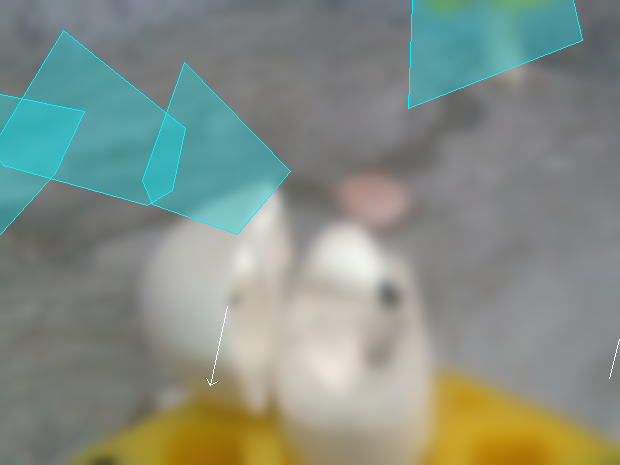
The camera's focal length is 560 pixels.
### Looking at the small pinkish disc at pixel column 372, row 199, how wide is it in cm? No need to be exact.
5

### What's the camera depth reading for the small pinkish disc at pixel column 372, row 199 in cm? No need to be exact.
38

